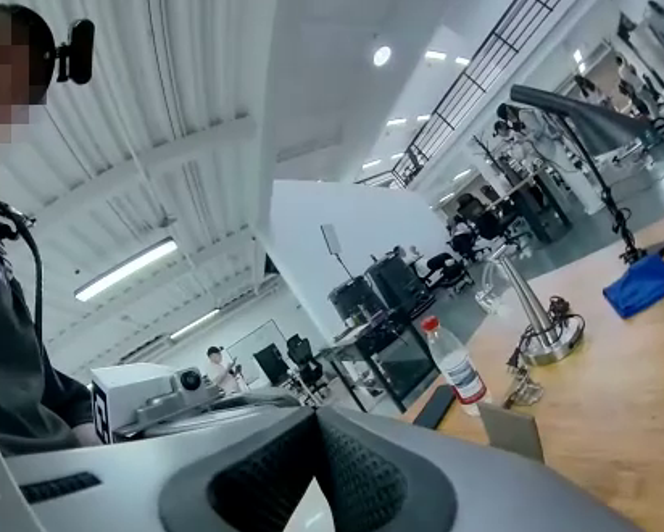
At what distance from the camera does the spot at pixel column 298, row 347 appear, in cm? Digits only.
372
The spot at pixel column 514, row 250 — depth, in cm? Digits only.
309
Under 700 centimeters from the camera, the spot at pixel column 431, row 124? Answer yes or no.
yes
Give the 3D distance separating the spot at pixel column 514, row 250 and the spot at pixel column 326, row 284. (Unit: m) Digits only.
2.78
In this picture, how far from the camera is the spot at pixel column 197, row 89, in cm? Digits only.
144
